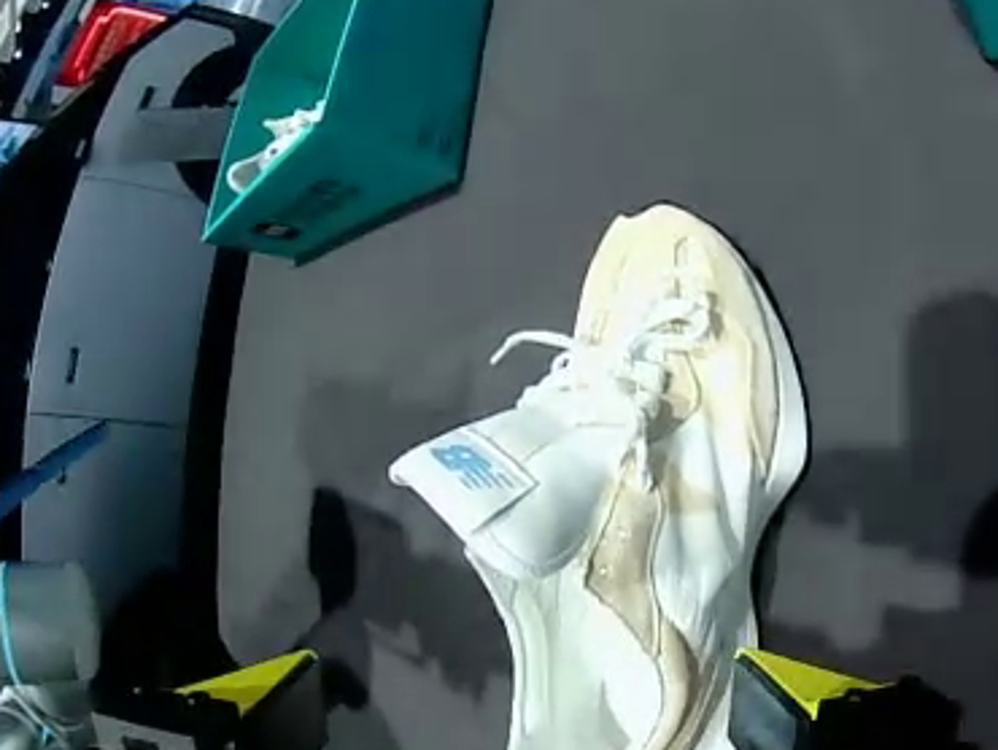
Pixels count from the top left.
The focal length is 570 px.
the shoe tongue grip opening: 53 millimeters
